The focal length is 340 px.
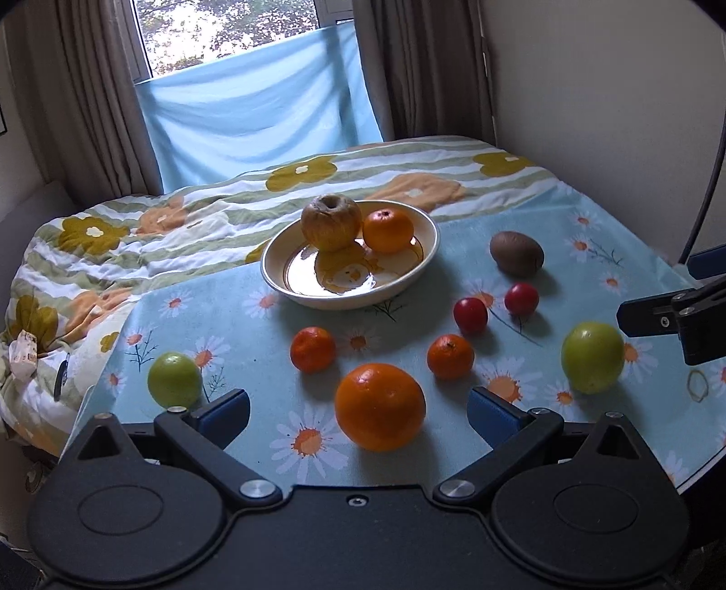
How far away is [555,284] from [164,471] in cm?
35.9

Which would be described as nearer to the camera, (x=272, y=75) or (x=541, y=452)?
(x=541, y=452)

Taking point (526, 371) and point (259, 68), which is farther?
point (259, 68)

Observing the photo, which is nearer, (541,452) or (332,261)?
(541,452)

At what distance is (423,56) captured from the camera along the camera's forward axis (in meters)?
1.145

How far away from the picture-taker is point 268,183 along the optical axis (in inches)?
43.85

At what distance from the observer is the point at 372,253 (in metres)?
0.385

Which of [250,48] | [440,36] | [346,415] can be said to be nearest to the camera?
[346,415]

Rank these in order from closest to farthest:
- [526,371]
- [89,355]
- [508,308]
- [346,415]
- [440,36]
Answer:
1. [346,415]
2. [526,371]
3. [508,308]
4. [89,355]
5. [440,36]

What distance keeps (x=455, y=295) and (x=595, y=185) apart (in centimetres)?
91.4

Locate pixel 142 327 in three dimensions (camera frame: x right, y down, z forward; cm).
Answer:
(-27.8, 1.6, 37.4)

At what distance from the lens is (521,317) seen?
0.937 ft

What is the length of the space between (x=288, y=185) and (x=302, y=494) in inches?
44.88

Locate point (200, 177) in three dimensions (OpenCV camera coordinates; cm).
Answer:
(-79.9, -69.9, 148.6)

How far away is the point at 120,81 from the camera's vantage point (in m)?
0.949

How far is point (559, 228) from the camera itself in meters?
0.379

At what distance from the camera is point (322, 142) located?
4.905 feet

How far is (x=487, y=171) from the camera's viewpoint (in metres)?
0.944

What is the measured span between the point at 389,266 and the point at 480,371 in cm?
15.8

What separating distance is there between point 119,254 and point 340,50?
1.288 m

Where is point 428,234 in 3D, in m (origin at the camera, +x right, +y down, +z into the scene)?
(0.078, -0.089, 0.364)

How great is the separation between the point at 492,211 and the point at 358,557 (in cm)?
83.3

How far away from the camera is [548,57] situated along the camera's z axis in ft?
2.463
